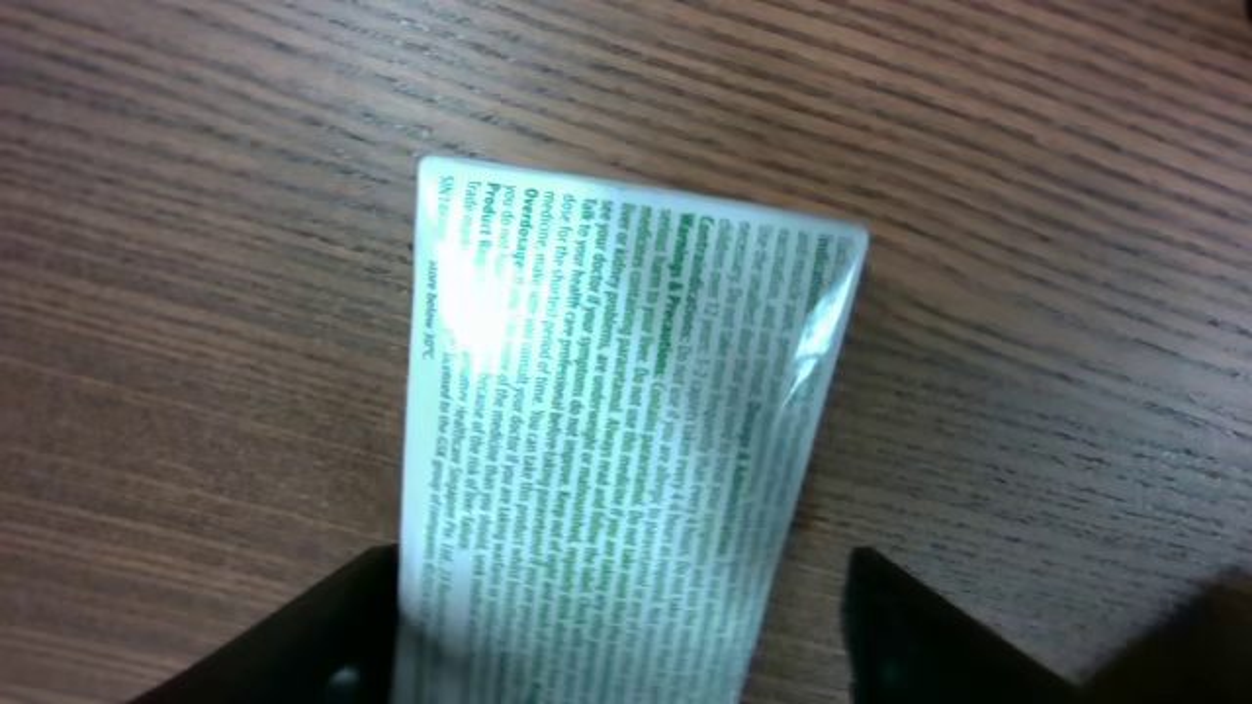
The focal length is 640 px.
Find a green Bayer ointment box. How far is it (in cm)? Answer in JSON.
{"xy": [632, 309], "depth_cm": 7.3}
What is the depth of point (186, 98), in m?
0.10
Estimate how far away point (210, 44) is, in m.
0.10
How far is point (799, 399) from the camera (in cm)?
7.7
